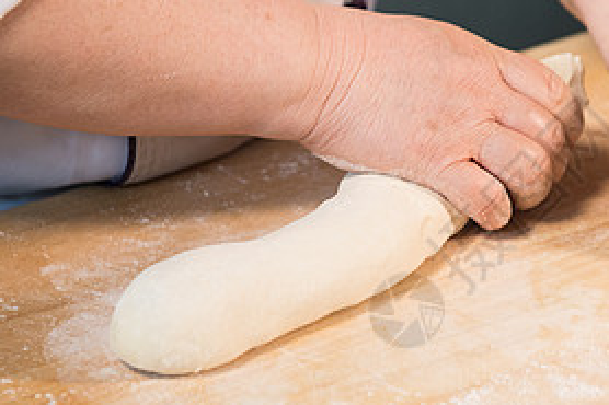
In this image, the depth of the raw dough near (285, 272) is roughly 55.4 centimetres.
